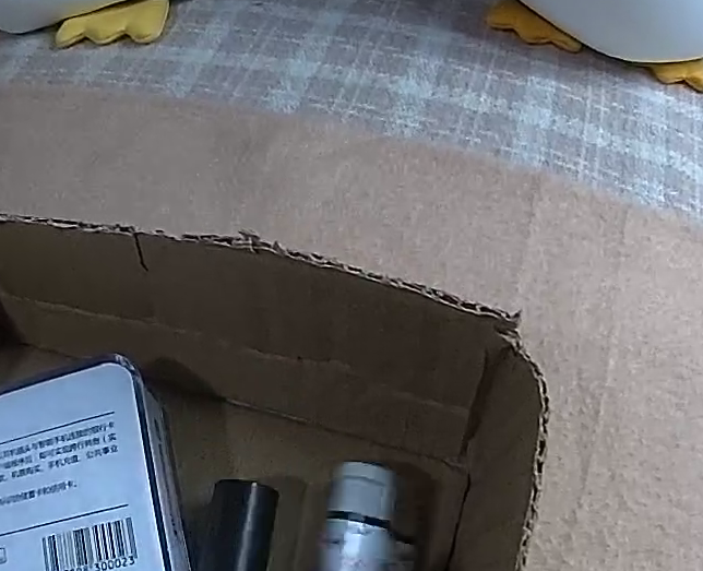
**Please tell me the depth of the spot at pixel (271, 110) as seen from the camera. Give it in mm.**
257 millimeters

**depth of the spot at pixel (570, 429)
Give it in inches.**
7.3 inches

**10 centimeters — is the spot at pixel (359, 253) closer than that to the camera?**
no

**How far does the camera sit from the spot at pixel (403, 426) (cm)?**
17.0 centimeters

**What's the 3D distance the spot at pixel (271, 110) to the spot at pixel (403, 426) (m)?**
0.143 meters

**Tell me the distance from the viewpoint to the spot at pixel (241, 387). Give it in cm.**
17.8 centimeters

